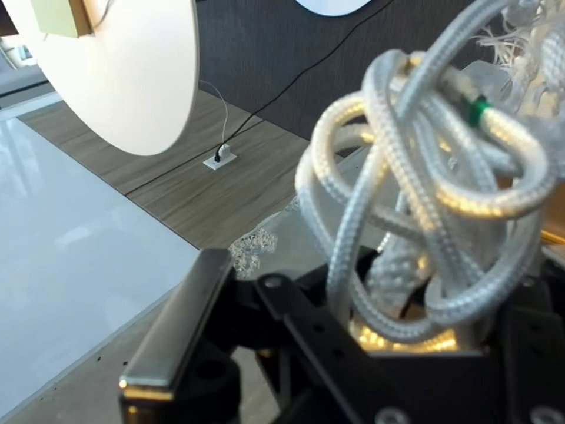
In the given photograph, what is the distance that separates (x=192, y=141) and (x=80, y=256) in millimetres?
858

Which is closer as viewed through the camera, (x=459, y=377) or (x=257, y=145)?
(x=459, y=377)

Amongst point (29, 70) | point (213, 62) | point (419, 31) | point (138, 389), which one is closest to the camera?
point (138, 389)

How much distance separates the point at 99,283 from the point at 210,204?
1.813 feet

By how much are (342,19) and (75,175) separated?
4.583ft

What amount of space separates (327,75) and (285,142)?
0.41 metres

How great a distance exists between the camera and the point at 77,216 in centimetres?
183.0

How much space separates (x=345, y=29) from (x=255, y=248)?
1304 mm

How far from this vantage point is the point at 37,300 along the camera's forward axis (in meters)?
1.49

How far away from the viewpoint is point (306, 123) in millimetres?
2154

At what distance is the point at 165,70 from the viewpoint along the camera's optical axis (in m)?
0.91

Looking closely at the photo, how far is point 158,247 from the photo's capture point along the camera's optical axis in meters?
1.67

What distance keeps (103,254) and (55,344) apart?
1.279ft

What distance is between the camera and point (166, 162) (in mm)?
2132

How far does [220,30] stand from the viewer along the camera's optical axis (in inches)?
88.56

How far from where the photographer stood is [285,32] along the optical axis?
77.86 inches

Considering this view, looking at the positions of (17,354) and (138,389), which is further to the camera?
(17,354)

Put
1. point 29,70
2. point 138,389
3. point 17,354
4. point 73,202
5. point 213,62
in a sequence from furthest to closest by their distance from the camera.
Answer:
1. point 29,70
2. point 213,62
3. point 73,202
4. point 17,354
5. point 138,389

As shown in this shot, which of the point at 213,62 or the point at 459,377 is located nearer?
the point at 459,377

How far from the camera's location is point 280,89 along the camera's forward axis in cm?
216.3

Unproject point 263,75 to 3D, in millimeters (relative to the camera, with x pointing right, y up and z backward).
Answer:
(-97, 695, -2203)

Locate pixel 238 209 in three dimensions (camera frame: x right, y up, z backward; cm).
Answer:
(-18.5, 1.1, -183.0)

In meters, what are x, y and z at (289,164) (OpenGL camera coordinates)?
(0.032, 0.226, -2.050)
